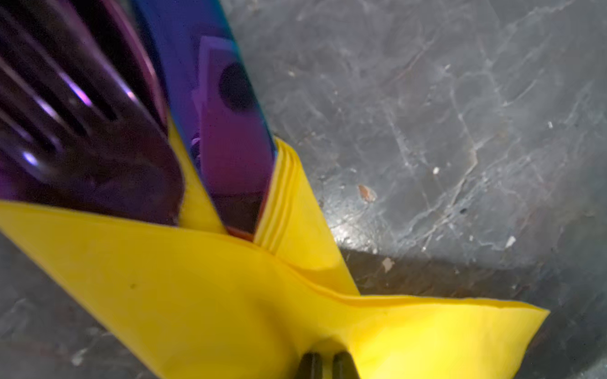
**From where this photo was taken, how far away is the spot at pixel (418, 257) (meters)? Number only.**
0.101

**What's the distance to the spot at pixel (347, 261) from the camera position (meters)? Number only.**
0.094

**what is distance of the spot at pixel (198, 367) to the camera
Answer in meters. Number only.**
0.080

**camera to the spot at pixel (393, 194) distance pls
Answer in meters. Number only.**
0.092

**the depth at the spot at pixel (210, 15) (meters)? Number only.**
0.068

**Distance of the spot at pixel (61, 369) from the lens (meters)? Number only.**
0.080

